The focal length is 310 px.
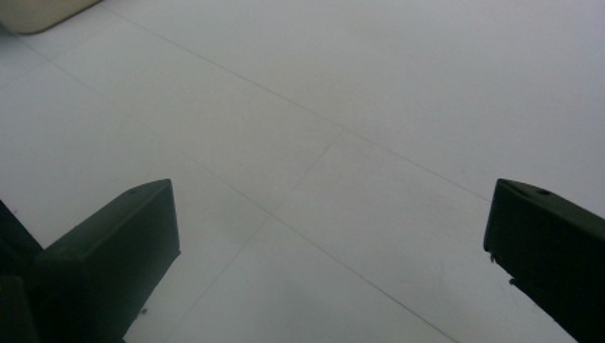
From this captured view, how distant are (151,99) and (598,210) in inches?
13.84

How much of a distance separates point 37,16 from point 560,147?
1.682 feet

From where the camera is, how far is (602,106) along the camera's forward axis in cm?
24.8

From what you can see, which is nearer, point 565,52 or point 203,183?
point 203,183

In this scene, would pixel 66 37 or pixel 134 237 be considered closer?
pixel 134 237

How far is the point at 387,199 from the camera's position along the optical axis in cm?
21.4

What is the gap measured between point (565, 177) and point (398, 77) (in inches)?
5.75

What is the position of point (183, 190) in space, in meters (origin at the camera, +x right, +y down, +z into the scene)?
(-0.087, 0.014, 0.226)

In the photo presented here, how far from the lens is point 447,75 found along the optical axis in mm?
277

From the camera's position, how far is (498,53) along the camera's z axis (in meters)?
0.289

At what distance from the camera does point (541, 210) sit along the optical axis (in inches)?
2.82

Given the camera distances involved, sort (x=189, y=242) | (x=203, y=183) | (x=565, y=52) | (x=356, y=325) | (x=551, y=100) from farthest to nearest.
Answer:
(x=565, y=52) → (x=551, y=100) → (x=203, y=183) → (x=189, y=242) → (x=356, y=325)

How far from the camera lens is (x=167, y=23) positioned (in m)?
0.347

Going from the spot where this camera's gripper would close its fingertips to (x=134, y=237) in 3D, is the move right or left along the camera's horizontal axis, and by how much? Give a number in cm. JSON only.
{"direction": "left", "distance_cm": 4.6}

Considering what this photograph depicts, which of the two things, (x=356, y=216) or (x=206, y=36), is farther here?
(x=206, y=36)

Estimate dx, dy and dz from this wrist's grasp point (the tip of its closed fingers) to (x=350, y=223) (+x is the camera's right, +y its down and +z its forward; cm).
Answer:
(2.3, 2.8, 9.3)

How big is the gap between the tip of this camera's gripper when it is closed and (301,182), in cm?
11.3

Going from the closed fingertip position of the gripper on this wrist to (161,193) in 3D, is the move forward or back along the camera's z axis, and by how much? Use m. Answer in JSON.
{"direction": "back", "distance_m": 0.034}

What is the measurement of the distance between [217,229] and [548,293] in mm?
179

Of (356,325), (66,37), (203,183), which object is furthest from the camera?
(66,37)

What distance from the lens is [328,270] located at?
19.0 cm

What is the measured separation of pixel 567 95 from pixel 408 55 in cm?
13.4

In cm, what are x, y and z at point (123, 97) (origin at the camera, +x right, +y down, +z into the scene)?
(-16.4, -6.7, 28.4)

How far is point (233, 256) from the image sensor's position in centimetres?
19.8

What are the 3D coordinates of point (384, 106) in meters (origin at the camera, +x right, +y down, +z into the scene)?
(0.069, -0.054, 0.261)

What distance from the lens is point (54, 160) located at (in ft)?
0.815

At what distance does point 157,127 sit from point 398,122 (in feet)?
0.658
